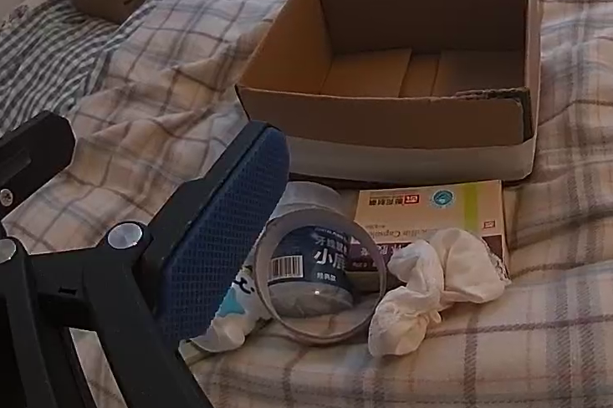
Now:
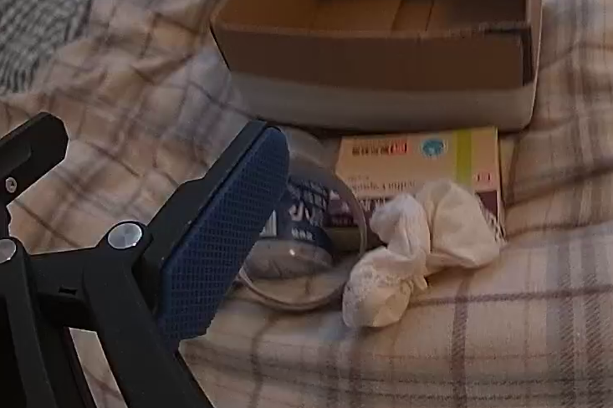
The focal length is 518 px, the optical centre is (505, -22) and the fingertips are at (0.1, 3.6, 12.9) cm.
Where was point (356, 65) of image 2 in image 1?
[372, 126]
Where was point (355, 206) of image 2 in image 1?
[374, 251]
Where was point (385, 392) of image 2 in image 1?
out of view
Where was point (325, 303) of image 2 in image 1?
[349, 337]
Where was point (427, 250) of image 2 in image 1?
[441, 289]
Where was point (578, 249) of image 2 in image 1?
[574, 285]
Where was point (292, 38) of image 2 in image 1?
[313, 101]
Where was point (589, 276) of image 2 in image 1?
[583, 308]
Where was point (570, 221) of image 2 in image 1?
[567, 261]
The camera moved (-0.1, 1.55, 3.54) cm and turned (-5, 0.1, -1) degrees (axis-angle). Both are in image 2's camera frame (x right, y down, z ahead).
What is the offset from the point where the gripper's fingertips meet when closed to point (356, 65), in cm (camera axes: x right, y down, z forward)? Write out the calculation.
Match in image 1: (372, 126)
Lens distortion: too large to triangulate
Depth ~ 31.1 cm
Right of the camera ~ -9.3 cm
Down from the camera ~ 5.4 cm
Offset = (right, down, depth) - fingertips = (-9.3, 5.4, 31.1) - (0.1, 3.6, 12.9) = (-9.4, 1.8, 18.2) cm
Between the fingers? no
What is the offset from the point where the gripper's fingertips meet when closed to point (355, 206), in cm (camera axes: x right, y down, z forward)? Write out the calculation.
Match in image 1: (374, 251)
Lens distortion: too large to triangulate
Depth ~ 25.1 cm
Right of the camera ~ -8.1 cm
Down from the camera ~ 12.3 cm
Offset = (right, down, depth) - fingertips = (-8.1, 12.3, 25.1) - (0.1, 3.6, 12.9) = (-8.2, 8.7, 12.2) cm
Between the fingers? no
